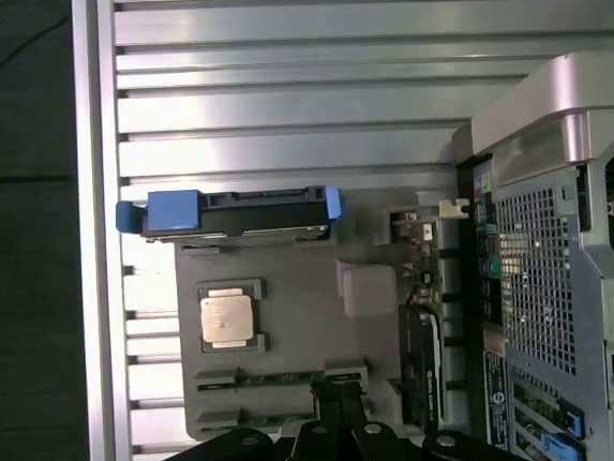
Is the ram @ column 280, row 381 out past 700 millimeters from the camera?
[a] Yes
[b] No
[b]
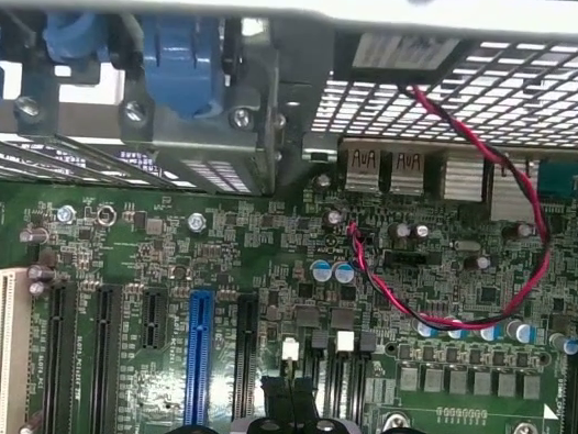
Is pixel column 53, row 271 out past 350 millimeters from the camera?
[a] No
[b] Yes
[a]
